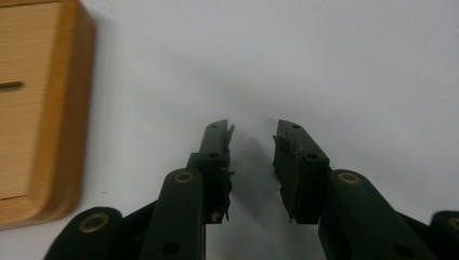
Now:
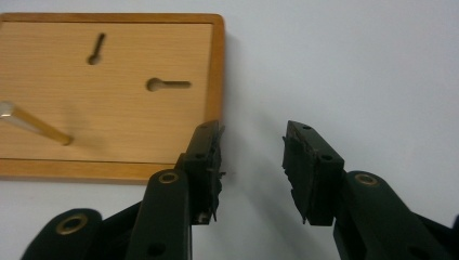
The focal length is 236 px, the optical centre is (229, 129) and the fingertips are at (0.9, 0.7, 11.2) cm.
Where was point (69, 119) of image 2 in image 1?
out of view
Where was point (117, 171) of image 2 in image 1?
out of view
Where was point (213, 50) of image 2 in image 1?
[59, 35]
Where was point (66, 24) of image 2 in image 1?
out of view
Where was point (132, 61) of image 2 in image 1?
out of view
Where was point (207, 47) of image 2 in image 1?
[50, 32]
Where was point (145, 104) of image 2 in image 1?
out of view
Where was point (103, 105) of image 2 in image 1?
out of view
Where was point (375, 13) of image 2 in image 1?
out of view
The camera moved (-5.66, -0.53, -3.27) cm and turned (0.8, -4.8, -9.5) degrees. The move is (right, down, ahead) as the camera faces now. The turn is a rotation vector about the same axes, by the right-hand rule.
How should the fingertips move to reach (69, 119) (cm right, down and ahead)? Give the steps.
Same point in image 1: out of view, so can't triangulate
Depth ≈ 13.8 cm
Right of the camera = (x − centre x) × depth ÷ focal length = (69 − 229) × 13.8 ÷ 236 = -9.4 cm
Down from the camera = (y − centre y) × depth ÷ focal length = (119 − 129) × 13.8 ÷ 236 = -0.6 cm
From the fingertips = (right, down, depth) − fingertips = (-9.4, -0.6, 13.8) − (0.9, 0.7, 11.2) = (-10.3, -1.3, 2.6) cm
Is that point where the fingertips would close? no
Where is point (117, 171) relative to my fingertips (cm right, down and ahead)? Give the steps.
Same point in image 1: out of view, so can't triangulate
Depth ≈ 12.9 cm
Right of the camera = (x − centre x) × depth ÷ focal length = (117 − 229) × 12.9 ÷ 236 = -6.1 cm
Down from the camera = (y − centre y) × depth ÷ focal length = (171 − 129) × 12.9 ÷ 236 = 2.3 cm
From the fingertips = (right, down, depth) − fingertips = (-6.1, 2.3, 12.9) − (0.9, 0.7, 11.2) = (-7.0, 1.6, 1.7) cm
Is that point where the fingertips would close? no
